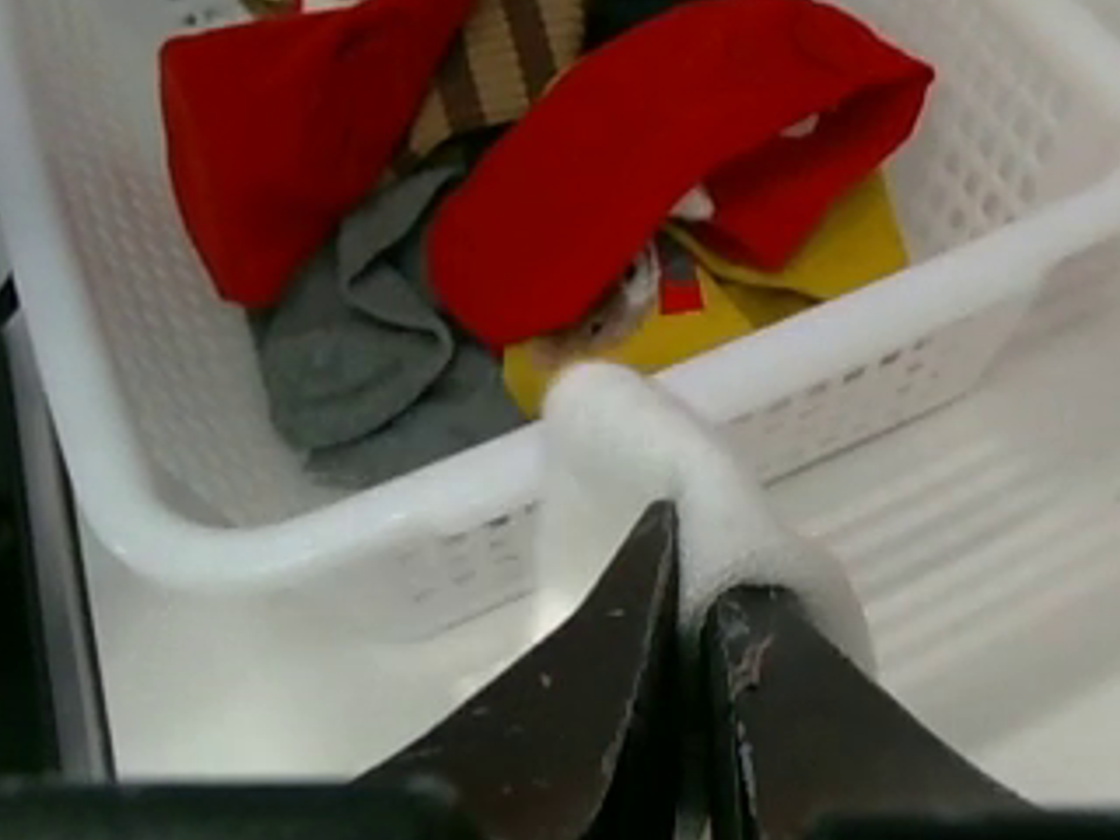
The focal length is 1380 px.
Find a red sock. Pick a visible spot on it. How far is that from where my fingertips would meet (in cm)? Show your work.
Where the fingertips would meet: at (693, 534), depth ≈ 14.9 cm
Red sock: at (684, 106), depth ≈ 38.3 cm
Ahead = object depth − fingertip depth = 38.3 − 14.9 = 23.4 cm
Right of the fingertips ≈ -0.8 cm
Down from the fingertips ≈ -8.7 cm
Straight-line distance = √(ahead² + right² + down²) = √(23.4² + (-0.8)² + (-8.7)²) = 25.0 cm
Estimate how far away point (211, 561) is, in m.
0.26
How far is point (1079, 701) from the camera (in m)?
0.34
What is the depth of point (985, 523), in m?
0.38
